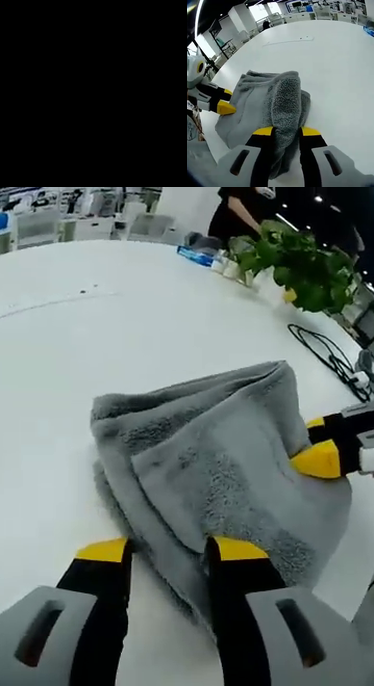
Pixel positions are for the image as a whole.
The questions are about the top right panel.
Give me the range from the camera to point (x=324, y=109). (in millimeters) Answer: 134 mm.
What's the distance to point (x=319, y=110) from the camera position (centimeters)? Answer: 13.5 cm.
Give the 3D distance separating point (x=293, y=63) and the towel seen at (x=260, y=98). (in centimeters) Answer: 14.7 cm.
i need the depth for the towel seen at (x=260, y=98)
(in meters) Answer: 0.155 m.
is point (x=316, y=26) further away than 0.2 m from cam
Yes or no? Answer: Yes.
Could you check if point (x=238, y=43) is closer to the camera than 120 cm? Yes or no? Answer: No.
